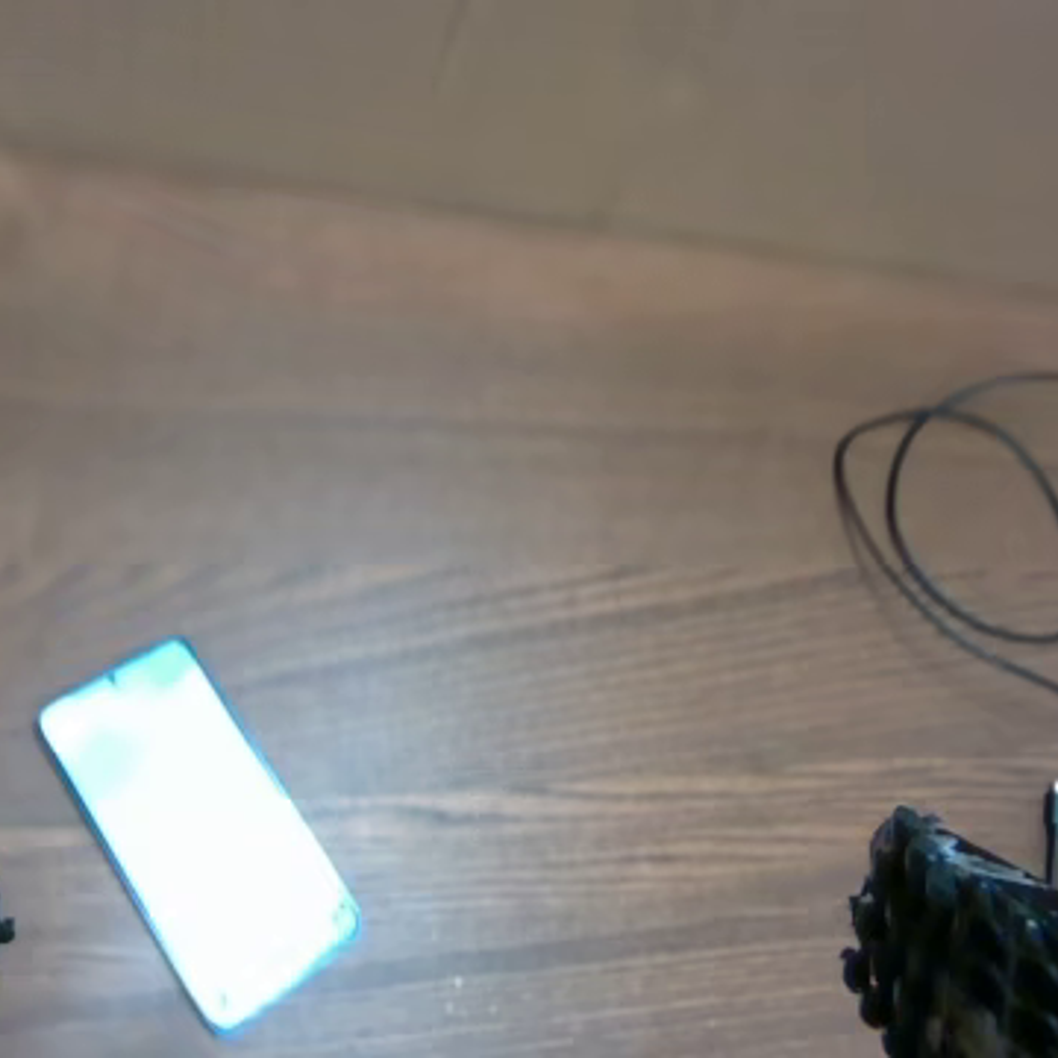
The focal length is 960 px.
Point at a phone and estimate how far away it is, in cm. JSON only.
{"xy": [233, 880], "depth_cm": 41.1}
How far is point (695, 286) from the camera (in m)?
0.667
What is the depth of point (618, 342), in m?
0.622
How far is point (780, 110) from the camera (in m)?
0.590
